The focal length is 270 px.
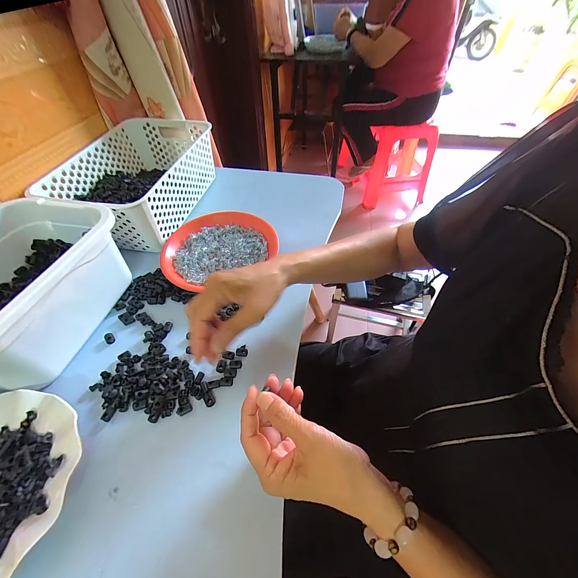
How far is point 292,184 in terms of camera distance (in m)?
0.641

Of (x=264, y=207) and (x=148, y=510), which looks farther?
(x=264, y=207)

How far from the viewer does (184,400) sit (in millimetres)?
316

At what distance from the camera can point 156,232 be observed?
45.3 centimetres

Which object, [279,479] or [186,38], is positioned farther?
[186,38]

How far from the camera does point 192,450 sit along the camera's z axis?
0.938ft

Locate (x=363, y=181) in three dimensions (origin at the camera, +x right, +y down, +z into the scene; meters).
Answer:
(0.460, -0.664, 1.646)

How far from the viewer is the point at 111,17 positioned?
460 millimetres

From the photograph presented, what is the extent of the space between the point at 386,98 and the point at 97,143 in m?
1.232

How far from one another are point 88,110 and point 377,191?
1392mm

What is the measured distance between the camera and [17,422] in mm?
293

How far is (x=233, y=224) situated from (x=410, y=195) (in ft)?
4.709

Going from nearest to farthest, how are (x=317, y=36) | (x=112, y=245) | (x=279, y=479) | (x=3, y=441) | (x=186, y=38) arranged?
1. (x=279, y=479)
2. (x=3, y=441)
3. (x=112, y=245)
4. (x=186, y=38)
5. (x=317, y=36)

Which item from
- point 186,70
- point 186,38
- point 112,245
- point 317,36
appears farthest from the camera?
point 317,36

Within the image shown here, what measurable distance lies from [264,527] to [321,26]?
1.802 m

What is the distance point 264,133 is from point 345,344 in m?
2.203

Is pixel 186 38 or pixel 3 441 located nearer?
pixel 3 441

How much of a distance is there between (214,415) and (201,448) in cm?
3.4

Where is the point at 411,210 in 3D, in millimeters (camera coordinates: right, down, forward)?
(758, -486, 1650)

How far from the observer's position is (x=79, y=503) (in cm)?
25.0

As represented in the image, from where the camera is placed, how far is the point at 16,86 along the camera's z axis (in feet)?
1.297

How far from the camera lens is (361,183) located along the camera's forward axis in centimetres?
167.1

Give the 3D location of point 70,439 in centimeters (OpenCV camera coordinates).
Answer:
(-22.8, 15.7, 27.9)
